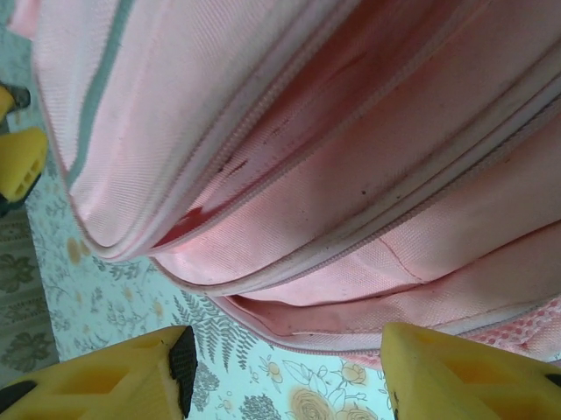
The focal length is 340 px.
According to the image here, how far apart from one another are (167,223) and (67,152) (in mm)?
76

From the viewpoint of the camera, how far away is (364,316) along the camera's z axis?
13.5cm

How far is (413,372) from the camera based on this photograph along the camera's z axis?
72mm

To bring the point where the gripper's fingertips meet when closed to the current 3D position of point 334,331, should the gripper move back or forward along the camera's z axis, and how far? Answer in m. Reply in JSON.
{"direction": "forward", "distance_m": 0.050}

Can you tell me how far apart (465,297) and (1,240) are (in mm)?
727

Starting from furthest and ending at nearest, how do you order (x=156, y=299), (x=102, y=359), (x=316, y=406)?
1. (x=156, y=299)
2. (x=316, y=406)
3. (x=102, y=359)

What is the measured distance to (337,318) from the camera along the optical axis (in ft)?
0.469

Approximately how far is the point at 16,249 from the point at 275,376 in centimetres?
57.3

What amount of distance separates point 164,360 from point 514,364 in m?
0.071

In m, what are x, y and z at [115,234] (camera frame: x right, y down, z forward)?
(-0.068, 0.010, 0.138)

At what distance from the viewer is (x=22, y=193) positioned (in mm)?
287

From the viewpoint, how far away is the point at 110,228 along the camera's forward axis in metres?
0.139

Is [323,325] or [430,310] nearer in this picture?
[430,310]

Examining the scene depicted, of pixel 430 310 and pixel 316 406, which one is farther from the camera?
pixel 316 406

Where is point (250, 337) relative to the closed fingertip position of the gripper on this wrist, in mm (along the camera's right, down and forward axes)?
(-29, 72, 194)

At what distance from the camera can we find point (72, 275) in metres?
0.483

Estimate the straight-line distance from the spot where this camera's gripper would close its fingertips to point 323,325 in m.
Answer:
0.058

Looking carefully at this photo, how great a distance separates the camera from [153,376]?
0.067 m

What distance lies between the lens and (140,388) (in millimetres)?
62

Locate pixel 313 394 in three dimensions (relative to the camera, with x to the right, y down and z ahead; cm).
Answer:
(2.3, 13.9, 25.6)

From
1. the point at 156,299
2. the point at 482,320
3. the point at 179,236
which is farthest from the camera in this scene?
the point at 156,299

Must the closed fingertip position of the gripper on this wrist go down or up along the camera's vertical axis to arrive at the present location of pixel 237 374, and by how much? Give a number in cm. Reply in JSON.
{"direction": "down", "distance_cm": 11.1}

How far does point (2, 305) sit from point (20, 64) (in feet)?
1.298

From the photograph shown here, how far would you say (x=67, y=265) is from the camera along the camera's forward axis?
1.599 ft

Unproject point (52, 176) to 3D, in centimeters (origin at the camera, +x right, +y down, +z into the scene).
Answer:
(-32.5, -4.7, 47.7)

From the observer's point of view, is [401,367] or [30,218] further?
[30,218]

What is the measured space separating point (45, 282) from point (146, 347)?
59.5cm
